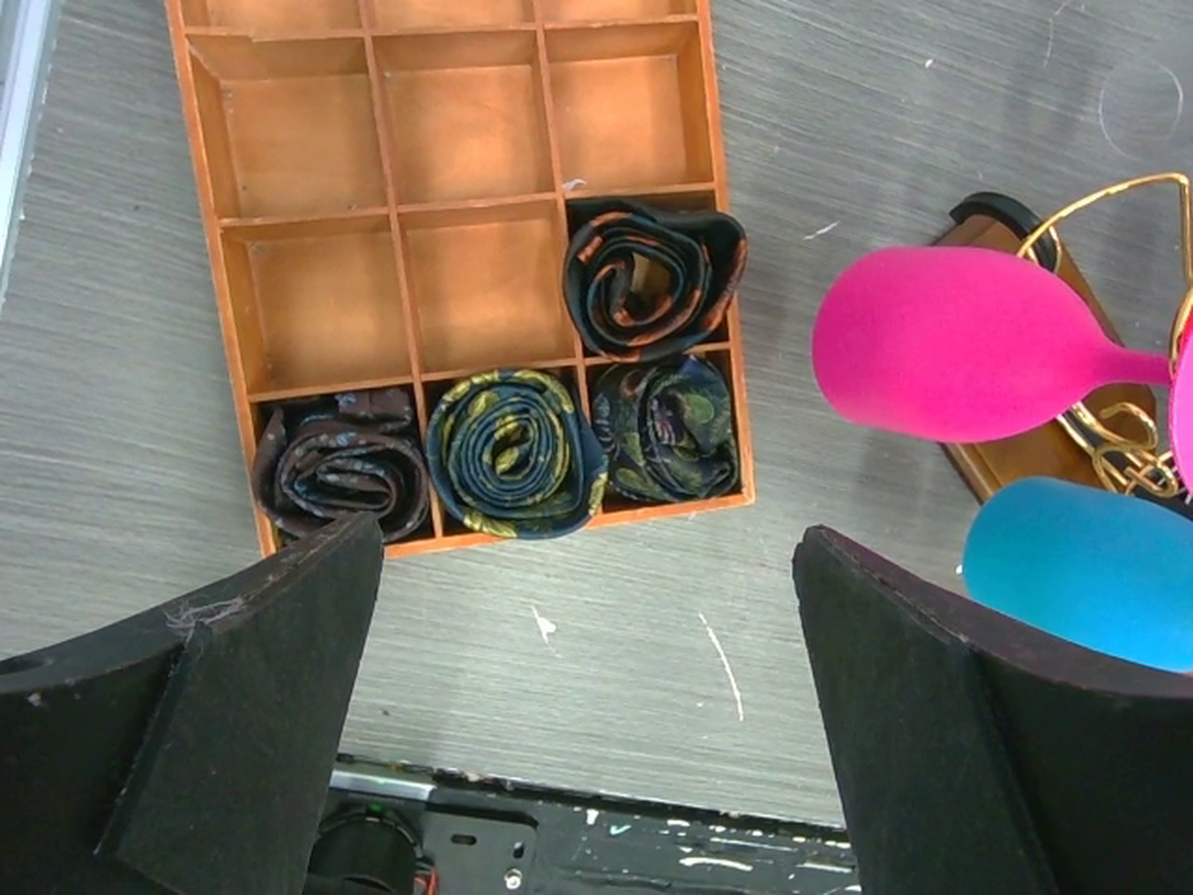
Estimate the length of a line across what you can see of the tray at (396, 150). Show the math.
True span ~ 26.3 cm
Edges: (206, 232), (724, 154)
Span in the image = sqrt((724 - 206)**2 + (232 - 154)**2) = 524 px
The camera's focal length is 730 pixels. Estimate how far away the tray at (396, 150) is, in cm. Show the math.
Distance from the camera = focal length * true span / span in the image = 730 * 26.3 / 524 = 36.6 cm
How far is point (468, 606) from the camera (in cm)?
43.4
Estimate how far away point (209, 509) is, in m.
0.41
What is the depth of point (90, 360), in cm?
38.7
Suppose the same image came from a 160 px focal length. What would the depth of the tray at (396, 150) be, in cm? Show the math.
Distance from the camera = focal length * true span / span in the image = 160 * 26.3 / 524 = 8.0 cm
